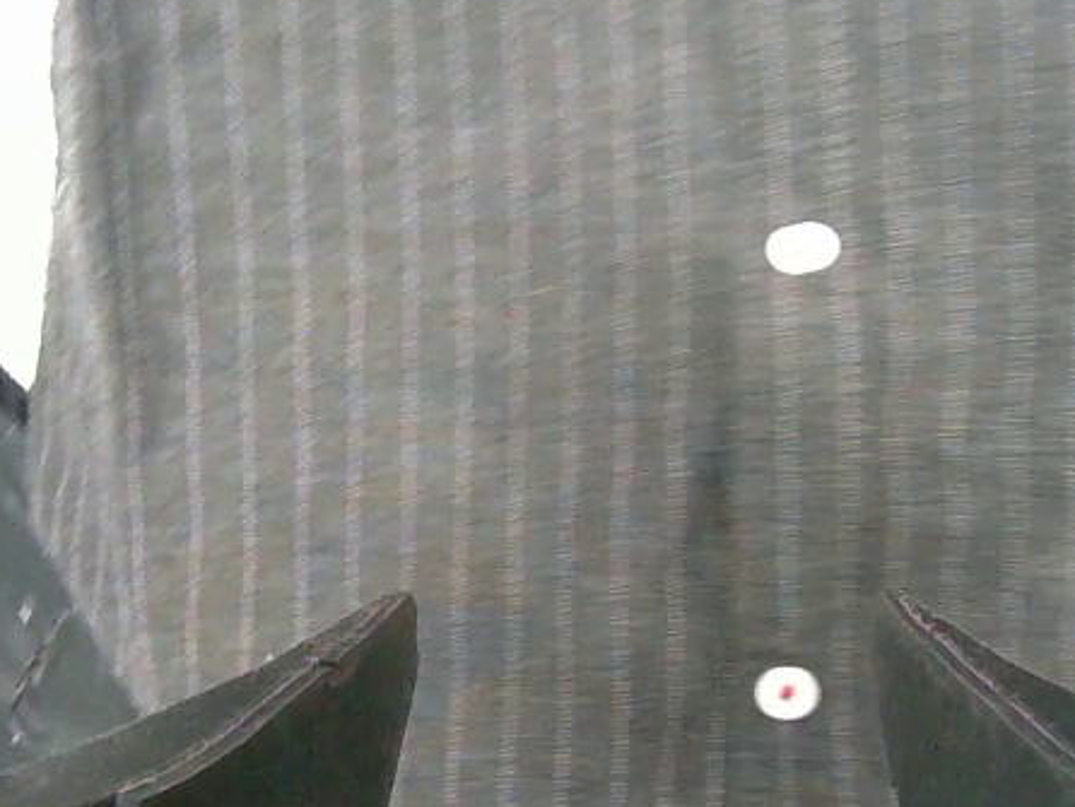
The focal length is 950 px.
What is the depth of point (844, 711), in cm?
20.1
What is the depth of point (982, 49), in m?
0.187
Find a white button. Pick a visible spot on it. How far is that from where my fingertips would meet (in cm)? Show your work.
Where the fingertips would meet: pixel (640, 617), depth ≈ 14.9 cm
White button: pixel (784, 690), depth ≈ 20.2 cm
Ahead = object depth - fingertip depth = 20.2 - 14.9 = 5.3 cm
Right of the fingertips ≈ 3.0 cm
Down from the fingertips ≈ 2.2 cm
Distance = √(ahead² + right² + down²) = √(5.3² + 3.0² + 2.2²) = 6.5 cm
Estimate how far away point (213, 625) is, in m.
0.214
